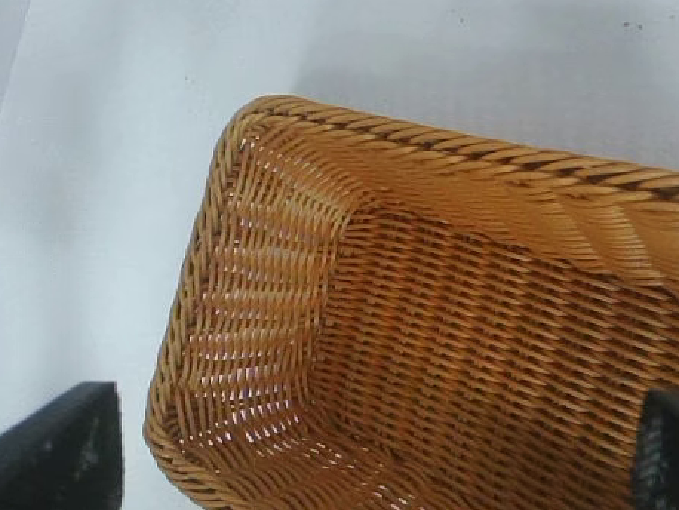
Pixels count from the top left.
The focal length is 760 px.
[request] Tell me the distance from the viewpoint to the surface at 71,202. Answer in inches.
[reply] 23.8
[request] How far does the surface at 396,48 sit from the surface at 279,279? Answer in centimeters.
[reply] 14.3
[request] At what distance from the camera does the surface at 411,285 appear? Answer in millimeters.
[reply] 384
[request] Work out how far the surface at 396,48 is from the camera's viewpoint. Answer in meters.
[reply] 0.418
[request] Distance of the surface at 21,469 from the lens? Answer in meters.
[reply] 0.093
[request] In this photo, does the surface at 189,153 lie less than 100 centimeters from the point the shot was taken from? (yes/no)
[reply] Yes.
